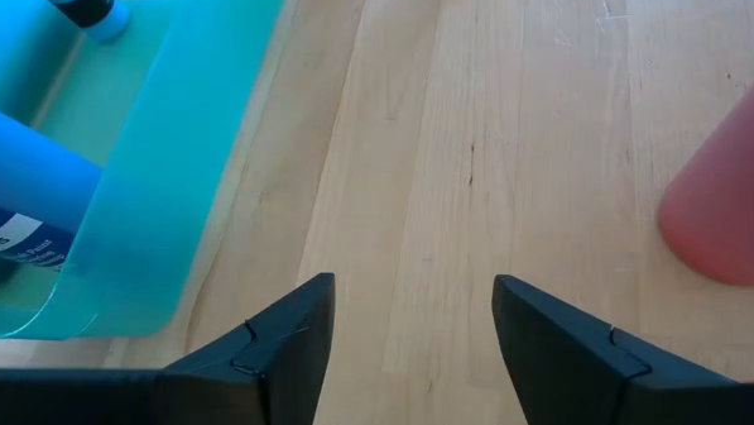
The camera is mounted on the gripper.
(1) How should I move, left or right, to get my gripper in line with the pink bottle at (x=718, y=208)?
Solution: right
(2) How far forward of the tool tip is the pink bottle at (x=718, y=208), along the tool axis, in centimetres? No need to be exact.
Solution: about 2 centimetres
